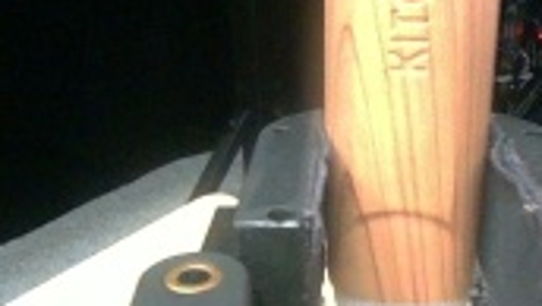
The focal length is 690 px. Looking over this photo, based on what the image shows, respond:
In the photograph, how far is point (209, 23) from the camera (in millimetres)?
1757

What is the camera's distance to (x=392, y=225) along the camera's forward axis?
0.094 meters

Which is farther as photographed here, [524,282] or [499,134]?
[499,134]

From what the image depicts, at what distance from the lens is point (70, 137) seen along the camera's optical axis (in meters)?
1.606

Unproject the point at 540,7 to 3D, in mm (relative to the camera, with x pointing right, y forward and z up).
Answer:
(755, 1847, 406)

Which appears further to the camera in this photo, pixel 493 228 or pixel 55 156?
pixel 55 156

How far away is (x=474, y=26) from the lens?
0.294 feet

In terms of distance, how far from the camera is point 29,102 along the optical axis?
1.502m

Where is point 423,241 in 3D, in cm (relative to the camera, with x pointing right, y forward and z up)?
(2.1, 9.4, -1.2)

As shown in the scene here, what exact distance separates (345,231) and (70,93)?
5.040ft

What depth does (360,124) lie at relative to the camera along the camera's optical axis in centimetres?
9.4

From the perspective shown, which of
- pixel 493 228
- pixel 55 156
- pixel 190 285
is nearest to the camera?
pixel 190 285

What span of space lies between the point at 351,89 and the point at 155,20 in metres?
1.602

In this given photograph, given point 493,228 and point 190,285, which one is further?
point 493,228

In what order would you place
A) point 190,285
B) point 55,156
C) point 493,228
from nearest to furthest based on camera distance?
point 190,285 → point 493,228 → point 55,156

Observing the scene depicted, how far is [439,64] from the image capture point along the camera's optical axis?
9.0cm

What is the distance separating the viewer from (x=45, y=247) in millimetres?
1610

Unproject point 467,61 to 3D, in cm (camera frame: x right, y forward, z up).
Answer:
(2.7, 9.1, 1.2)

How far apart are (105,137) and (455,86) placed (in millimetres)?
1637

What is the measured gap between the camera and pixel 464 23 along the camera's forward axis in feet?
0.292

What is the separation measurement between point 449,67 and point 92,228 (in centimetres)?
164.4

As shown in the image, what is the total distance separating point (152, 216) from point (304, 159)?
5.354 ft

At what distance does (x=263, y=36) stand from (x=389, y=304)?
146.7 cm
